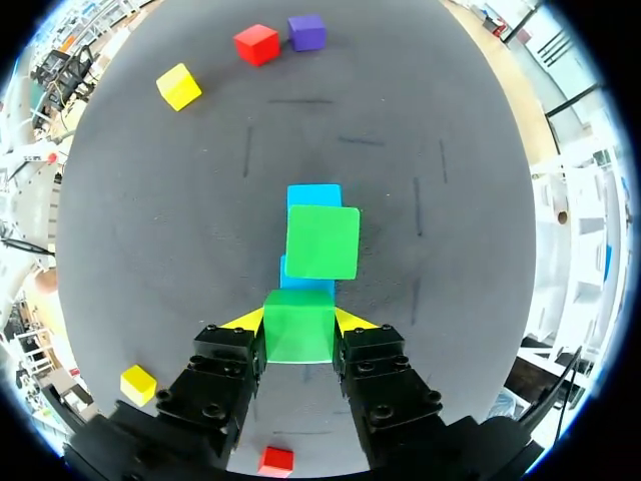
Query: Identify whichever of the surface at (x=452, y=289) and the green cube at (x=298, y=331) lies farther from the camera.
Result: The surface at (x=452, y=289).
Query: What's the camera depth reading for the surface at (x=292, y=290) in inches? Roughly is fine.
Result: 4 inches.
Query: Is the distance from the camera to the surface at (x=149, y=320) greater than the distance to the surface at (x=292, y=239)?
Result: Yes.
Query: Compute the depth of the surface at (x=326, y=366) in camera coordinates. In inches, please. Roughly is fine.
Result: 6 inches.
Query: Compute the depth of the surface at (x=250, y=252) in camera coordinates. In inches, please. Roughly is fine.
Result: 6 inches.
Query: Where along the depth axis is the surface at (x=146, y=278), counting from the camera in inches? Roughly is fine.
Result: 6 inches.
Query: dist the surface at (x=452, y=289) to the green cube at (x=298, y=331) in inches? Roughly is fine.
Result: 5 inches.
